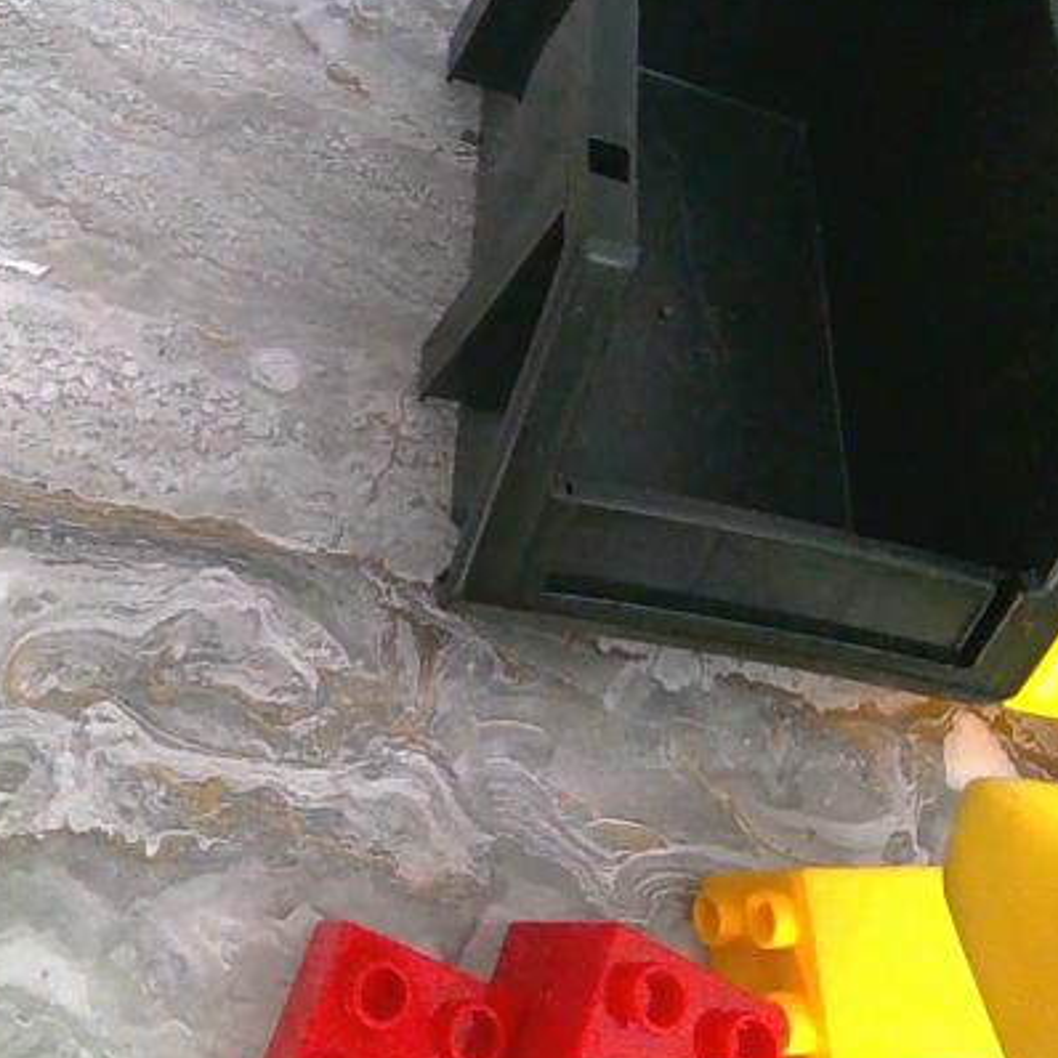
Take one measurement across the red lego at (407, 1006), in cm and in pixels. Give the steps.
Real span ~ 3.6 cm
Opposite edges: (285, 1006), (517, 1006)
Span in pixels = 517 - 285 = 232 px
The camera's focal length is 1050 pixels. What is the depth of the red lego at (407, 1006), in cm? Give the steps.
Distance = focal length * real span / span in pixels = 1050 * 3.6 / 232 = 16.3 cm
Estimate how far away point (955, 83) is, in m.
0.244
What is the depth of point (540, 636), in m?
0.211
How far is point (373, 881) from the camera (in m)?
0.182
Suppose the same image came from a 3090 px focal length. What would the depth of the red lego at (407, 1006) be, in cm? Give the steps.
Distance = focal length * real span / span in pixels = 3090 * 3.6 / 232 = 47.9 cm
